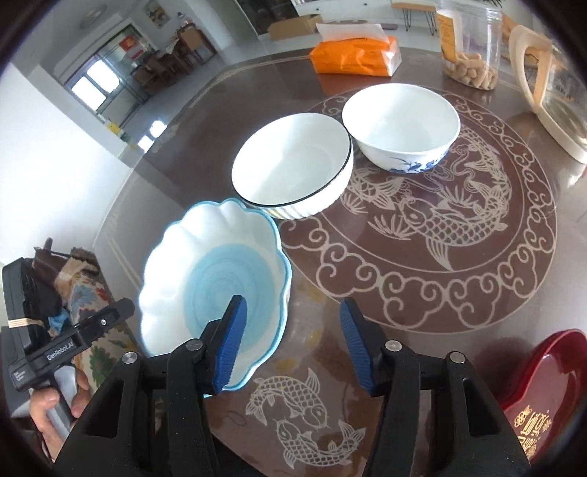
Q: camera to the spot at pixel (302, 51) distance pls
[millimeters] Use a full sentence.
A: The camera sees the spot at pixel (302, 51) at a depth of 424 mm.
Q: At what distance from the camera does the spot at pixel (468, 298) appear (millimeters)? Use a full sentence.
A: Seen from the camera, the spot at pixel (468, 298) lies at a depth of 138 mm.
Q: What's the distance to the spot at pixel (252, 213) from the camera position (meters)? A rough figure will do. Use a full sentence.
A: The range from the camera to the spot at pixel (252, 213) is 0.18 m.
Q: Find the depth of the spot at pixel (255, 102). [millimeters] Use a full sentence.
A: Along the camera's viewing axis, the spot at pixel (255, 102) is 369 mm out.
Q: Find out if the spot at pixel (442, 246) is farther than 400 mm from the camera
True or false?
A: false
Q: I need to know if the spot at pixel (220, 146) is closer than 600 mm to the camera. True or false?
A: true
